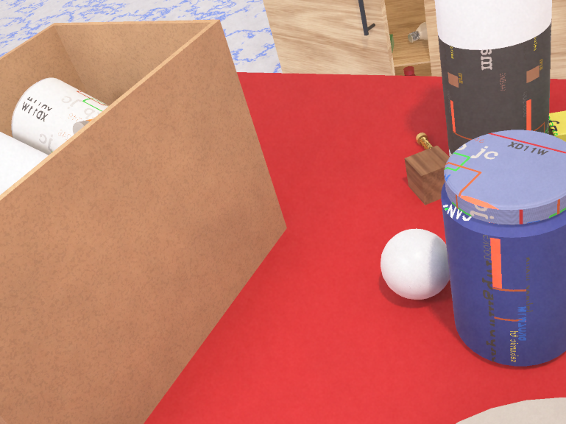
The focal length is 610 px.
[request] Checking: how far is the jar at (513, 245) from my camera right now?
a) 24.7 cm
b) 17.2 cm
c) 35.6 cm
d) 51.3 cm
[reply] c
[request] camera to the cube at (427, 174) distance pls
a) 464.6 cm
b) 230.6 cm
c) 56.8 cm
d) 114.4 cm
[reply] c
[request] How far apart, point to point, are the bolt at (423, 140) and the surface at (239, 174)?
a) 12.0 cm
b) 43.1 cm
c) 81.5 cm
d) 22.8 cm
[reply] d
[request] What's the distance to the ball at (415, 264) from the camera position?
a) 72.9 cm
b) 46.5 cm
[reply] b
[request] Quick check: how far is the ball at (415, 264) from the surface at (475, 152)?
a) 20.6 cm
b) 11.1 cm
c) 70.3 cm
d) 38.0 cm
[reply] b
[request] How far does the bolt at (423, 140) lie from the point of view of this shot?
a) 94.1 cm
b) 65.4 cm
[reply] b
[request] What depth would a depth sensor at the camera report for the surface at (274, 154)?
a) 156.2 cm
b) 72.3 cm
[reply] b
